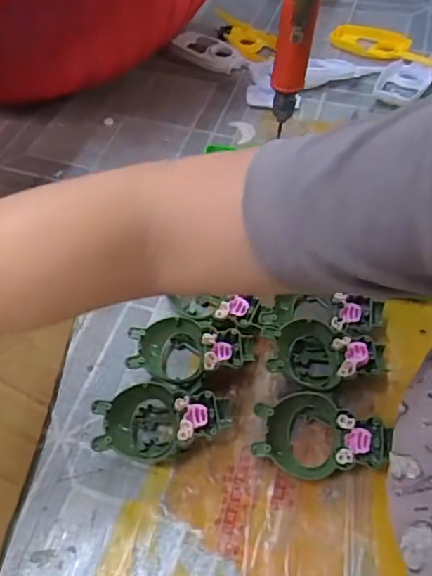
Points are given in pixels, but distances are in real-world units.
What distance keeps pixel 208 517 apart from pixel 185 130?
0.455m

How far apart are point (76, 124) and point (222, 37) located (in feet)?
0.892

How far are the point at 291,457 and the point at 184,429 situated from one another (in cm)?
8.3

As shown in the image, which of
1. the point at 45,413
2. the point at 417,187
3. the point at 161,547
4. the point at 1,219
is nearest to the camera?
the point at 417,187

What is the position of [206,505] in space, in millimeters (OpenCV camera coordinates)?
(-7, 158, 376)

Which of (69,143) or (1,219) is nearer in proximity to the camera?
(1,219)

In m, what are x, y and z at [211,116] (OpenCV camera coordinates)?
(-0.007, -0.224, 0.662)

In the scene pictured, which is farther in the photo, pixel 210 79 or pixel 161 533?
pixel 210 79

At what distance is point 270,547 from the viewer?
361 millimetres

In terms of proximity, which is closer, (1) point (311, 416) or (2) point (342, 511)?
(2) point (342, 511)

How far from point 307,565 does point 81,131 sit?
0.522m

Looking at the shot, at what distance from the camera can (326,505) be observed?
14.81 inches

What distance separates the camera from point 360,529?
366 millimetres

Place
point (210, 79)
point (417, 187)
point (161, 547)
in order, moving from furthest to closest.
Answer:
1. point (210, 79)
2. point (161, 547)
3. point (417, 187)

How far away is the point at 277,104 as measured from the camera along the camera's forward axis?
52.4 cm

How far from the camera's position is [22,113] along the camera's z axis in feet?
2.188

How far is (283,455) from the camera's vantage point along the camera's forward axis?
384 mm

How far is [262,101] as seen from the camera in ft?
2.171

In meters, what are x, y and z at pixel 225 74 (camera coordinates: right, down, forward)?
(0.013, -0.300, 0.712)

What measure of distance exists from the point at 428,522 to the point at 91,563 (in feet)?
0.734

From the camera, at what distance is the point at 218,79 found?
0.705m

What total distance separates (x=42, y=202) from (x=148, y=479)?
0.792ft

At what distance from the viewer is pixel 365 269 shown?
0.710 ft
